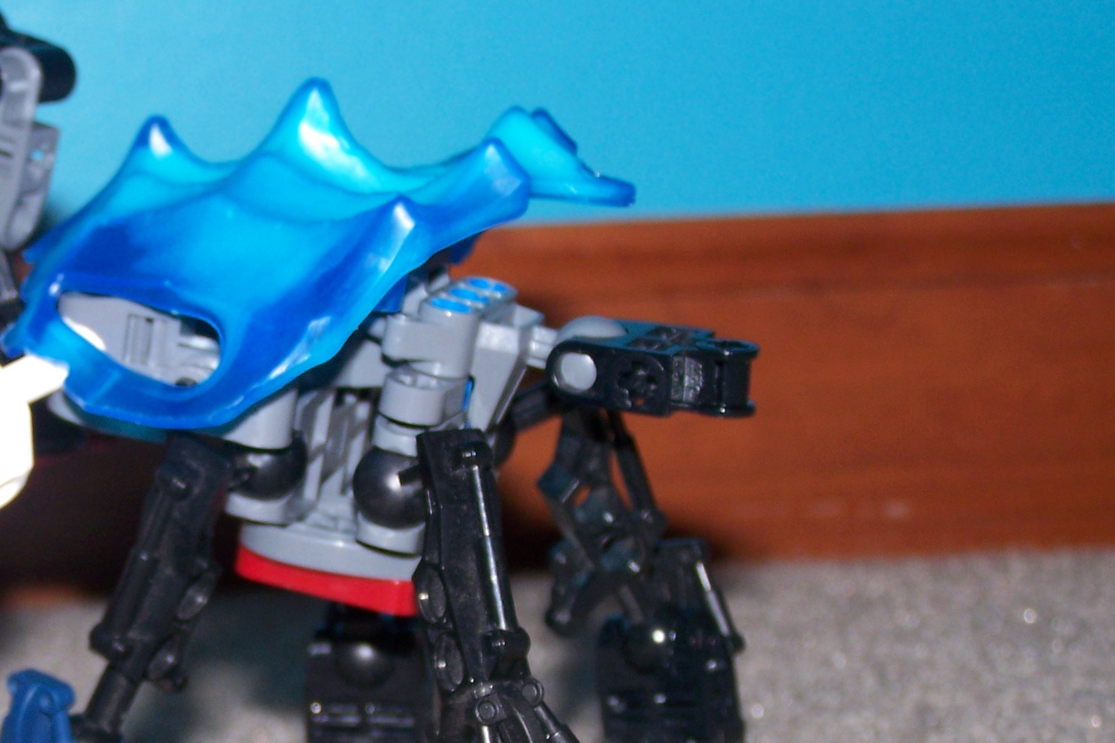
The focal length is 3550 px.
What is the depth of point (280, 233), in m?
0.42
